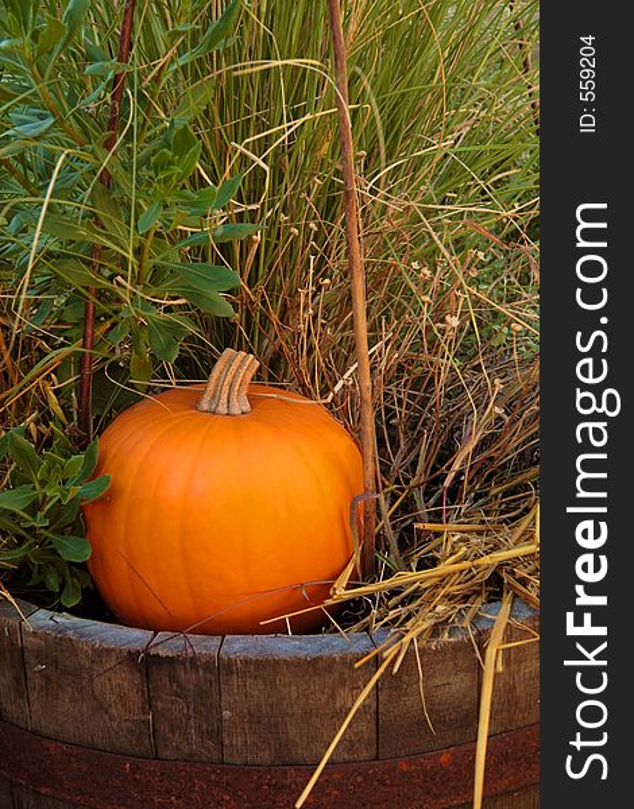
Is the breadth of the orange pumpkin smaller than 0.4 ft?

nope

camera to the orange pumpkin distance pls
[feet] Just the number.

4.5

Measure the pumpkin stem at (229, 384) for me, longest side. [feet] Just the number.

0.2

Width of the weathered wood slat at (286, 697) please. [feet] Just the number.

0.4

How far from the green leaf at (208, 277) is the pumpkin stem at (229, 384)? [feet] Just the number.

0.4

